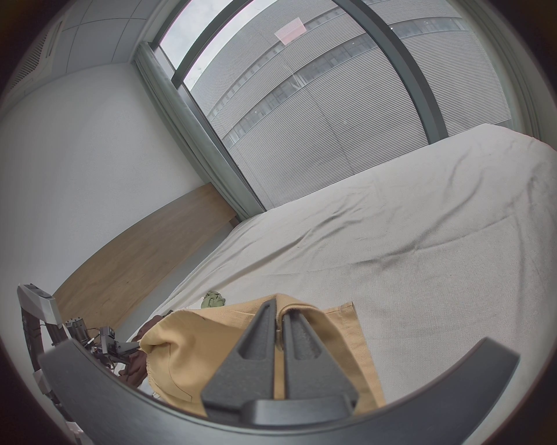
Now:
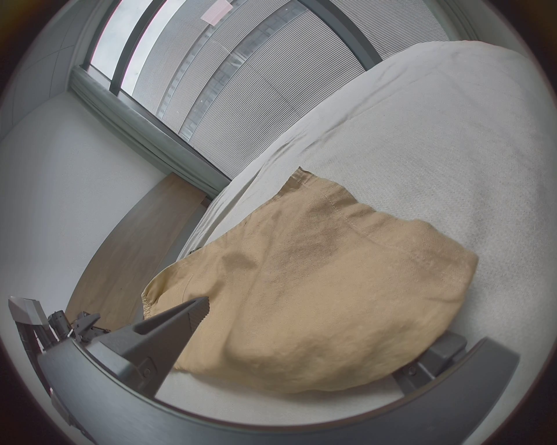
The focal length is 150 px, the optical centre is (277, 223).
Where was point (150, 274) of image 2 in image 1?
[160, 278]
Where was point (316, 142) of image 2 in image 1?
[373, 258]
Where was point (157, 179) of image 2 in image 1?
[194, 185]
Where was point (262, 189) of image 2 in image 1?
[302, 277]
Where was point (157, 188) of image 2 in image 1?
[192, 194]
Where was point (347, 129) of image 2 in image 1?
[410, 268]
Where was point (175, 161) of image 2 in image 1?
[215, 174]
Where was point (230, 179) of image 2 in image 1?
[263, 208]
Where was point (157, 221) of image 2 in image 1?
[182, 228]
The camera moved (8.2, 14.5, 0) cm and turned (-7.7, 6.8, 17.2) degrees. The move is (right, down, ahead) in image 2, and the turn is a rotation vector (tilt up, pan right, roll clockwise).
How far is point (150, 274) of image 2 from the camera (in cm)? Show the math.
Match in image 1: (160, 278)
Lens distortion: too large to triangulate
Estimated depth: about 71.7 cm
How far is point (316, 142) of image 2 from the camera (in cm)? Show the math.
Match in image 1: (373, 258)
Lens distortion: too large to triangulate
Estimated depth: about 28.1 cm
